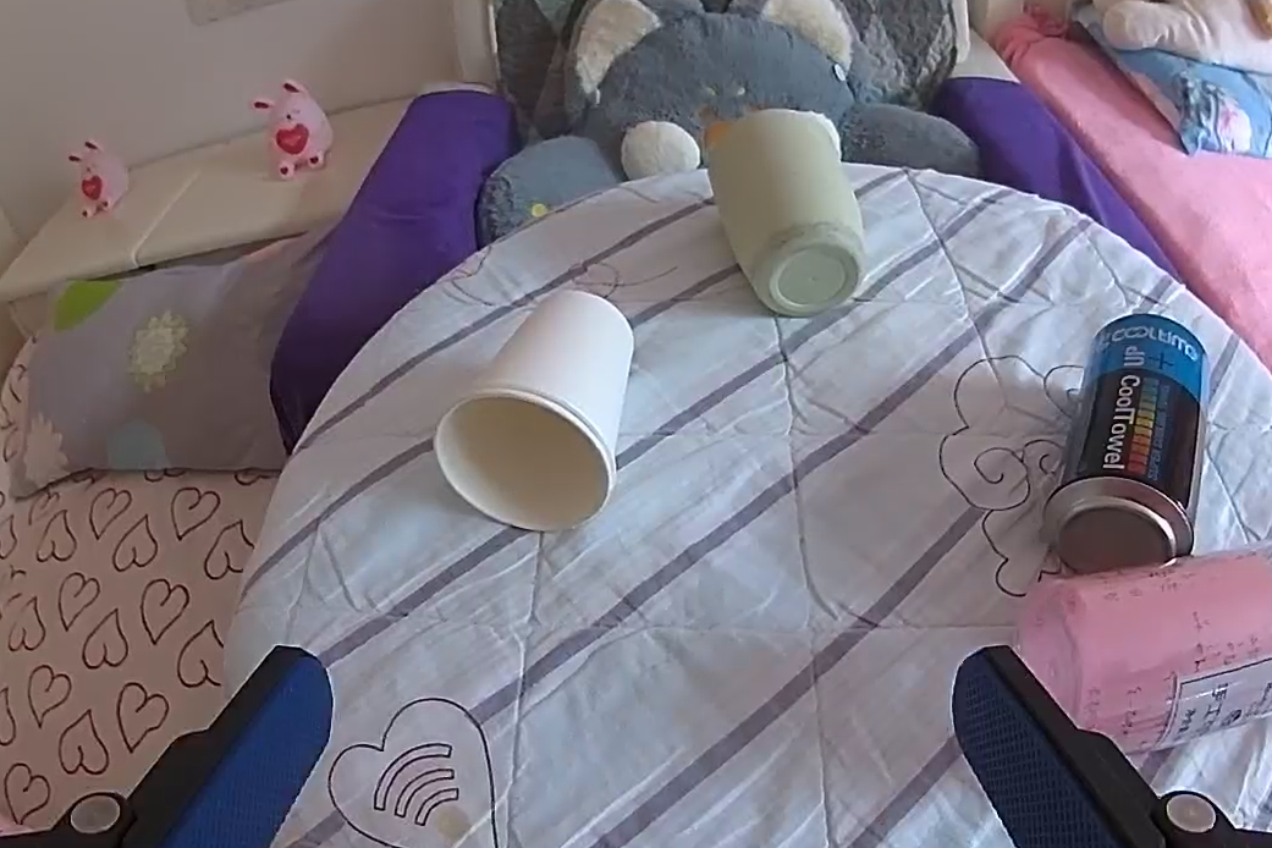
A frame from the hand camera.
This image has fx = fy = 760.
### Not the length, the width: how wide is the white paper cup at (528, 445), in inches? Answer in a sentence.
The breadth of the white paper cup at (528, 445) is about 2.4 in.

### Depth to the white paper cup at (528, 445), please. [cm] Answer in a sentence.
From the viewpoint of this photo, the white paper cup at (528, 445) is 30.3 cm away.

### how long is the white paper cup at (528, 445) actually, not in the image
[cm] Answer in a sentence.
The physical length of the white paper cup at (528, 445) comes to roughly 10.6 cm.

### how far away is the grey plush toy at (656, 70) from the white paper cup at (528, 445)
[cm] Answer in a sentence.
The direct distance between the white paper cup at (528, 445) and the grey plush toy at (656, 70) works out to 74.1 cm.

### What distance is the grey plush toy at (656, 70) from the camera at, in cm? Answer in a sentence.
The distance from the camera to the grey plush toy at (656, 70) is 87.5 cm.

